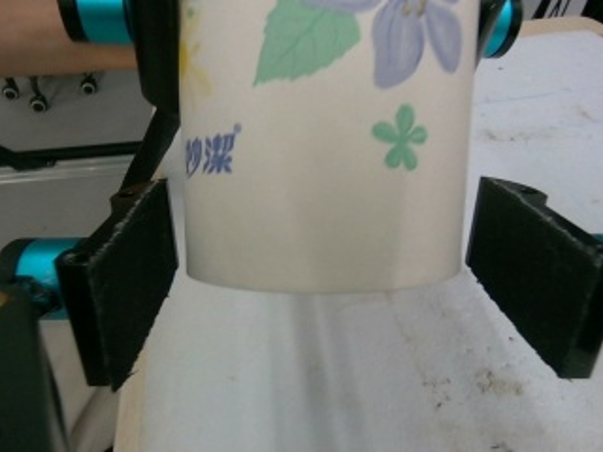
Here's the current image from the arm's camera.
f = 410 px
The depth at the surface at (x=351, y=415) is 0.20 metres.
Measured from the camera, the surface at (x=411, y=127) is 0.08 metres away.
Along the camera's viewing axis, the surface at (x=530, y=322) is 0.09 metres out.
The distance from the camera to the surface at (x=174, y=298) is 0.25 metres.
Of the two, the surface at (x=170, y=341) and the surface at (x=249, y=238), the one nearest the camera is the surface at (x=249, y=238).
Straight-line distance, the surface at (x=170, y=341) to the surface at (x=174, y=298): 0.03 metres.
Measured point to point, the surface at (x=351, y=415) and the surface at (x=249, y=238) are 0.15 metres apart.
Seen from the camera, the surface at (x=424, y=81) lies at a depth of 0.08 metres.
